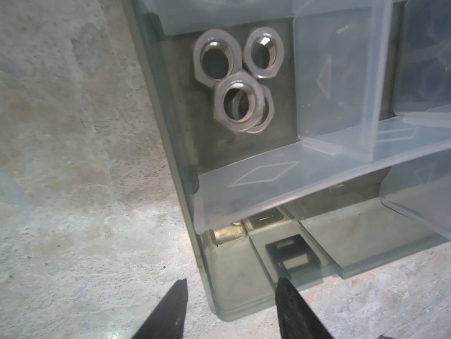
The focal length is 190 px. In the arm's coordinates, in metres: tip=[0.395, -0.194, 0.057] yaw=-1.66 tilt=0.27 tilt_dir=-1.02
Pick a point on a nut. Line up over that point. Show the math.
Nut: at (240, 80)
Going straight down, the gripper lands at: (217, 238)
Error right in the picture ≈ 0.011 m
Error up in the picture ≈ 0.092 m
Picture right, in the arm's axes = (cos(yaw), sin(yaw)) = (cos(-1.66), sin(-1.66)) = (-0.089, -0.996)
Picture up, in the arm's axes = (-sin(yaw), cos(yaw)) = (0.996, -0.089)
Move = error right * picture right + error up * picture up = 0.011 * (-0.089, -0.996) + 0.092 * (0.996, -0.089) = (0.091, -0.019) m
Goal = tip + move = (0.395, -0.194) + (0.091, -0.019) = (0.486, -0.213) m
Length of the move = sqrt(0.091^2 + (-0.019)^2) = 0.093 m
Lined up already (within 0.02 m)? 0.093 >= 0.02, so no
